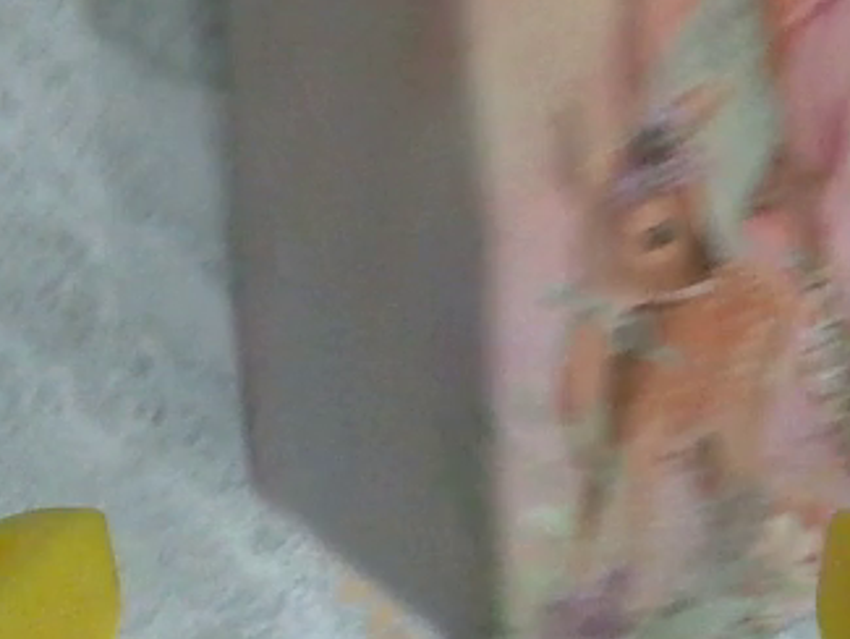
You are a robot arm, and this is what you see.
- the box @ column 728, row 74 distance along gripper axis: 7.2 cm
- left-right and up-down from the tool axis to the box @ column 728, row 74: right 3.8 cm / up 2.1 cm
